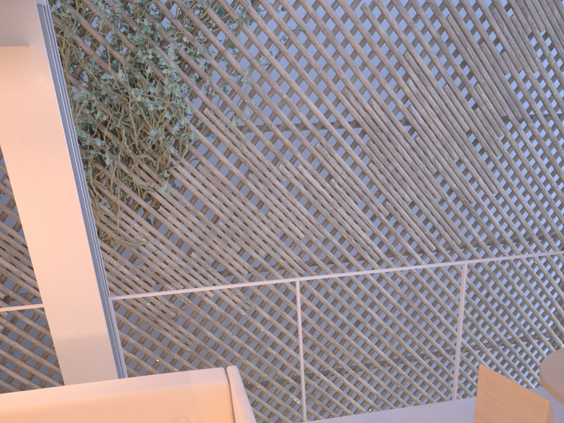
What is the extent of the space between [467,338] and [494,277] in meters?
1.49

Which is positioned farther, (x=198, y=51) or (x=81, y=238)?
(x=198, y=51)

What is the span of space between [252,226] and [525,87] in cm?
197

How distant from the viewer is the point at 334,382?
132 inches

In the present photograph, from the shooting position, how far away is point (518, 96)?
4871 millimetres

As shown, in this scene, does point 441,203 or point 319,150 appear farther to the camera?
point 441,203

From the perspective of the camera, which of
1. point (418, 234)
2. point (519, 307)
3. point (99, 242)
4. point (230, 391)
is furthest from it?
point (519, 307)

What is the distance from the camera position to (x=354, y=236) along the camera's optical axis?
3306 millimetres

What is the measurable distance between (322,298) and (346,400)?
80 cm

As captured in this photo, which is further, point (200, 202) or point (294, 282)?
point (200, 202)

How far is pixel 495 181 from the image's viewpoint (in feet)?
11.8

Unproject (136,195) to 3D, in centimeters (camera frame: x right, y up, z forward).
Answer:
(-80, 8, 291)

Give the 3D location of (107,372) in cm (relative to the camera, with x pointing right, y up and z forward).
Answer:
(-51, -43, 135)

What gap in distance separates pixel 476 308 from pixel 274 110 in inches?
76.5

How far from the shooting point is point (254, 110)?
3.11 m

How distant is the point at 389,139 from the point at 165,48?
1.35 metres

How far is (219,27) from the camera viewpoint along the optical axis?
3.07 meters

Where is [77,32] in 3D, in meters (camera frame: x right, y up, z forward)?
(-0.98, 0.78, 2.86)

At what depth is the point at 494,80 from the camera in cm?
357

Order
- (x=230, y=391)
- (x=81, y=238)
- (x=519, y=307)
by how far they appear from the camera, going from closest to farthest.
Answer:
(x=230, y=391)
(x=81, y=238)
(x=519, y=307)

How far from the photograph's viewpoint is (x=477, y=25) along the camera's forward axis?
11.5ft

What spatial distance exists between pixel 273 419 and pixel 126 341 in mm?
2158

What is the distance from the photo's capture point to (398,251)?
3.41 meters
